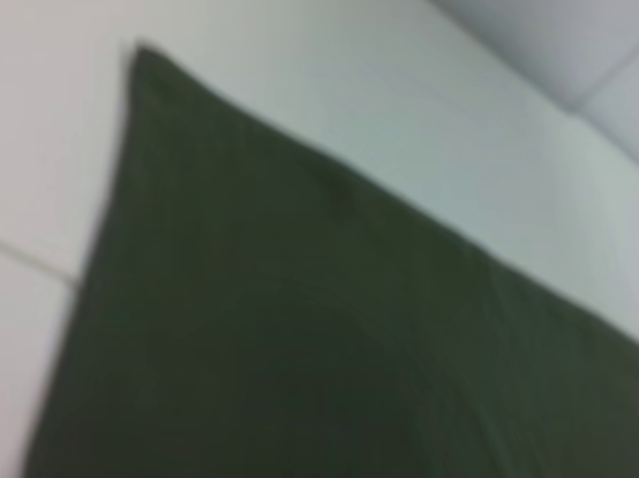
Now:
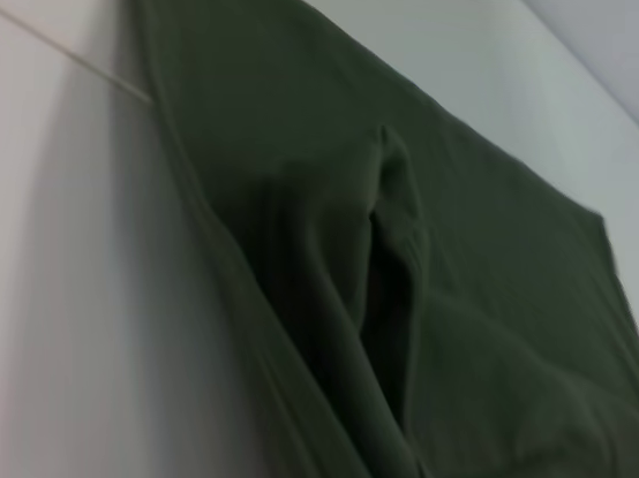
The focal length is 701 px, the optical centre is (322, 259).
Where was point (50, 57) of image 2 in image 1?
[15, 279]
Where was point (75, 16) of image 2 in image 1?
[54, 230]
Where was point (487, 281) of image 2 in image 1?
[544, 477]
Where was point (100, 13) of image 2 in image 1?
[84, 223]
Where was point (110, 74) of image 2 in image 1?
[83, 288]
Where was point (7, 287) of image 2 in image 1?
out of view
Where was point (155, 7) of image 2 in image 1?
[148, 208]
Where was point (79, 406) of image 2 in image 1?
out of view
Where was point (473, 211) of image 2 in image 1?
[526, 388]
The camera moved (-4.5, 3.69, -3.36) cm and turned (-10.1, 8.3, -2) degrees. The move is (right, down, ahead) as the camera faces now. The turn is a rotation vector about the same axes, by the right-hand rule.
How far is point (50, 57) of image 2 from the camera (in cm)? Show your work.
Same point in image 1: (15, 279)
Lens distortion: small
Corrected for the turn = (15, 279) rotated by (10.1, -8.3, 2) degrees = (-119, 137)
Shift in x = -119 − 50 = -169 px
Pixels from centre = -119 − 322 = -441 px
Depth = (focal length × move right − pixels from centre × move ahead) / shift = (701 × (-4.5) − (-441) × (-3.36)) / (-169) = (-3154.5 − 1481.76) / (-169) = -4636.26 / (-169) = 27.4 cm
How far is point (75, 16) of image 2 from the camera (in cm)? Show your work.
Same point in image 1: (54, 230)
Lens distortion: small
Corrected for the turn = (54, 230) rotated by (10.1, -8.3, 2) degrees = (-76, 85)
Shift in x = -76 − 75 = -151 px
Pixels from centre = -76 − 322 = -398 px
Depth = (focal length × move right − pixels from centre × move ahead) / shift = (701 × (-4.5) − (-398) × (-3.36)) / (-151) = (-3154.5 − 1337.28) / (-151) = -4491.78 / (-151) = 29.7 cm
